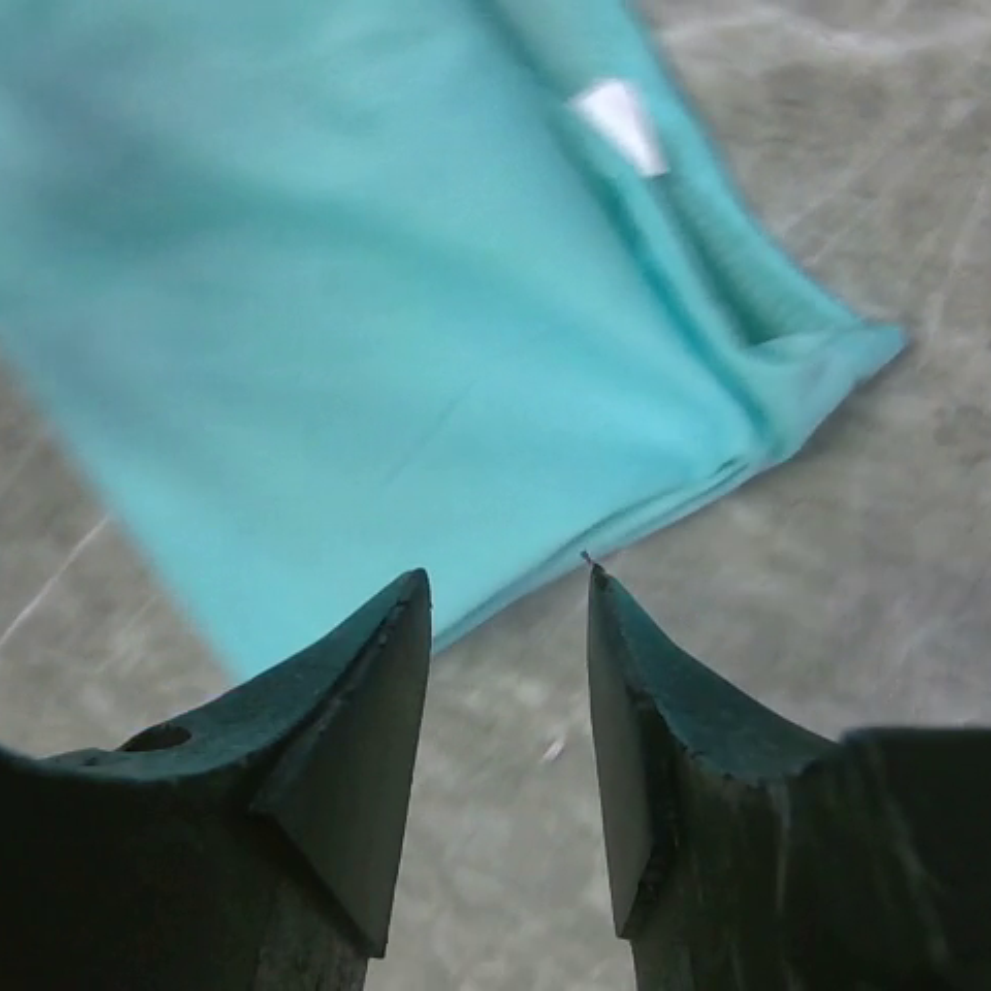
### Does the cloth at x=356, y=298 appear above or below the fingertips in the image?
Above

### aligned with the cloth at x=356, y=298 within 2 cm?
No

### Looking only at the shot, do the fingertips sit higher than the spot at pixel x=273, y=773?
Yes

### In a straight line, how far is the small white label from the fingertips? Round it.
Around 12 cm

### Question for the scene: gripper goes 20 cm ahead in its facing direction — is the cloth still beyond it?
No

